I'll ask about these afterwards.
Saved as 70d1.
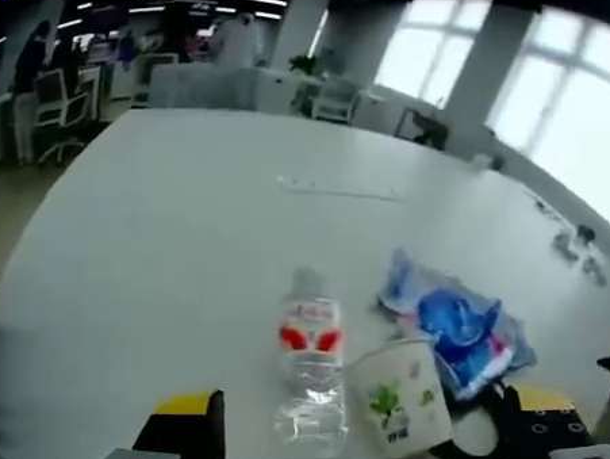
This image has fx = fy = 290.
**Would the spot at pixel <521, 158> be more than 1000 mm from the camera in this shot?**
Yes.

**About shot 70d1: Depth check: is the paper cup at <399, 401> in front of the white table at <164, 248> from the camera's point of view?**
Yes.

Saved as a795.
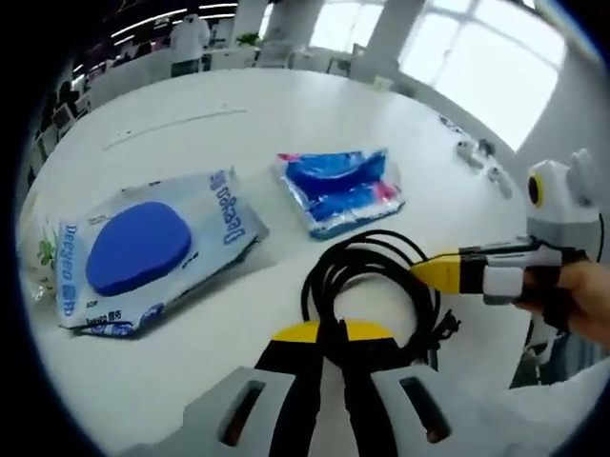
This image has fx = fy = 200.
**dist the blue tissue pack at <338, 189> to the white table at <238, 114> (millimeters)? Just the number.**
241

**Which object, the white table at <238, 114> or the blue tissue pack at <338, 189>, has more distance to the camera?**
white table

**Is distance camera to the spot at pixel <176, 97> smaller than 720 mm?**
Yes.

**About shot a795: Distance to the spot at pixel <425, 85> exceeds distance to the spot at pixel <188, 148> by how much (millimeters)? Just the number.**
1441

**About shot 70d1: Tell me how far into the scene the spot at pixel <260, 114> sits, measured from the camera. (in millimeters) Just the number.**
950

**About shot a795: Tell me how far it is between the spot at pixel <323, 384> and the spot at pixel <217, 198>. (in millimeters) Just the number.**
158

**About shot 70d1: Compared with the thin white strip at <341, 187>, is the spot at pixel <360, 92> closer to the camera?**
No.

